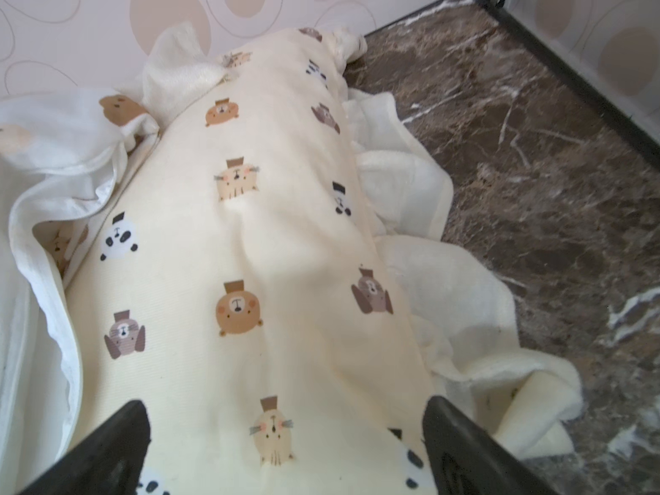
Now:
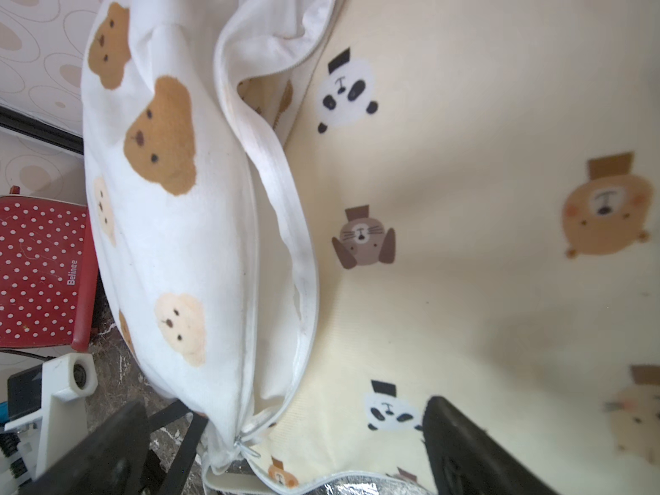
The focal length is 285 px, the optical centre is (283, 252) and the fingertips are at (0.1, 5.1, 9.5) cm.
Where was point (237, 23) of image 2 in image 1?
[37, 190]
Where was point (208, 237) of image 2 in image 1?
out of view
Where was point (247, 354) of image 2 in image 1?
out of view
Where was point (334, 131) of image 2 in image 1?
[110, 260]
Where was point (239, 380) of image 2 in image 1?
out of view
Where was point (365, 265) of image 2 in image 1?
[126, 354]
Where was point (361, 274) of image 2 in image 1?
[123, 362]
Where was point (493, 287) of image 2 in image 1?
[192, 360]
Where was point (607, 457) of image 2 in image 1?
[257, 468]
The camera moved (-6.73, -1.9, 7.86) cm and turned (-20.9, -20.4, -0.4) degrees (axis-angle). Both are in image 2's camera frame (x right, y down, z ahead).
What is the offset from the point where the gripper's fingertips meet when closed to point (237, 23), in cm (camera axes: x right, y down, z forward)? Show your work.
In image 1: (37, 190)
Lens distortion: small
With the camera's turn undone = (37, 190) rotated by (20.9, 20.4, 0.4) degrees = (157, 92)
Shift in x = 157 − 237 = -80 px
Pixels from centre = 157 − 283 = -126 px
Depth = (focal length × move right − pixels from centre × move ahead) / shift = (285 × (-6.73) − (-126) × 7.86) / (-80) = (-1918.05 − (-990.36)) / (-80) = -927.69 / (-80) = 11.6 cm
Right of the camera ≈ -1.9 cm
Down from the camera ≈ -8.7 cm
From the fingertips = (right, down, depth) − fingertips = (-1.9, -8.7, 11.6) − (0.1, 5.1, 9.5) = (-2.0, -13.8, 2.1) cm
Between the fingers? no
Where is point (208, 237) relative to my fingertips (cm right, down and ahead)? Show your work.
In image 1: out of view, so can't triangulate
Estimated depth ≈ 13.0 cm
Right of the camera = (x − centre x) × depth / focal length = (208 − 283) × 13.0 / 285 = -3.4 cm
Down from the camera = (y − centre y) × depth / focal length = (237 − 252) × 13.0 / 285 = -0.7 cm
From the fingertips = (right, down, depth) − fingertips = (-3.4, -0.7, 13.0) − (0.1, 5.1, 9.5) = (-3.5, -5.8, 3.5) cm
Between the fingers? no
